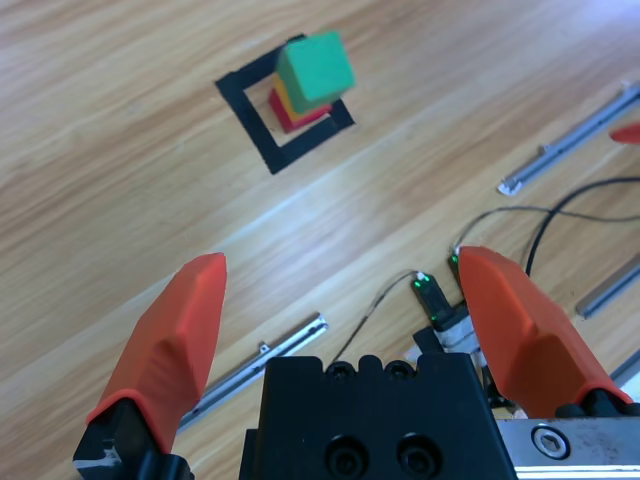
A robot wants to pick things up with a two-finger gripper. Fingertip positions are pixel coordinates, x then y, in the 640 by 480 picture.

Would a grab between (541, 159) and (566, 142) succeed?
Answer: No

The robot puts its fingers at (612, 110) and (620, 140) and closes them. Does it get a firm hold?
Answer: No

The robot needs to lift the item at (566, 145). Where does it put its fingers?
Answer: [[547, 135], [561, 166]]

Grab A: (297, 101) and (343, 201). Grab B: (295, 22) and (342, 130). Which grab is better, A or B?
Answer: B

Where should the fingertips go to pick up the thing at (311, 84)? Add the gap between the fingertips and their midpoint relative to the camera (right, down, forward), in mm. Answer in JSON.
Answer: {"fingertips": [[304, 139], [305, 21]], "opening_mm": 90, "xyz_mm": [-11, -125, 302]}

